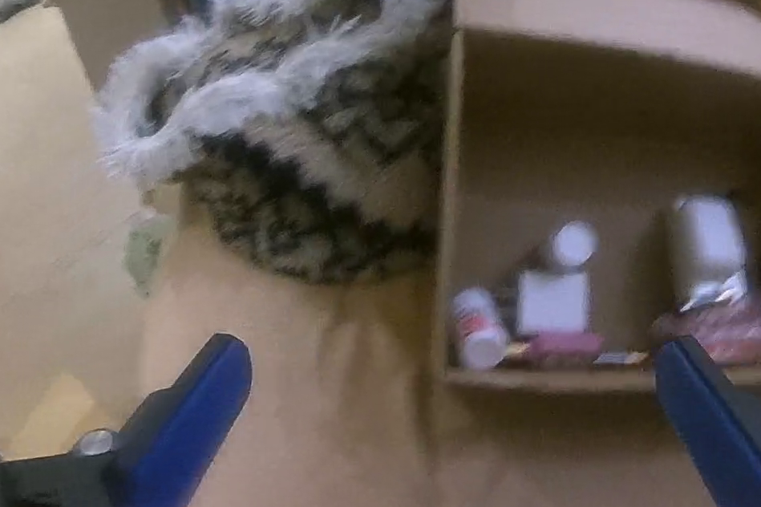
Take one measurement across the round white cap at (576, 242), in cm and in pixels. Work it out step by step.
Actual size: about 3.1 cm
Opposite edges: (555, 264), (591, 227)
Size in pixels = sqrt((591 - 555)^2 + (264 - 227)^2) = 52 px
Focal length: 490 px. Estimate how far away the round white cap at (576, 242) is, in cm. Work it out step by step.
Depth = focal length * actual size / size in pixels = 490 * 3.1 / 52 = 29.2 cm
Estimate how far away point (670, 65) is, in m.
0.264
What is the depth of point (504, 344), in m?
0.259
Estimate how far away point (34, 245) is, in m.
0.811
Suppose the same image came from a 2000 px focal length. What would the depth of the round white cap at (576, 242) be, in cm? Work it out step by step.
Depth = focal length * actual size / size in pixels = 2000 * 3.1 / 52 = 119.2 cm
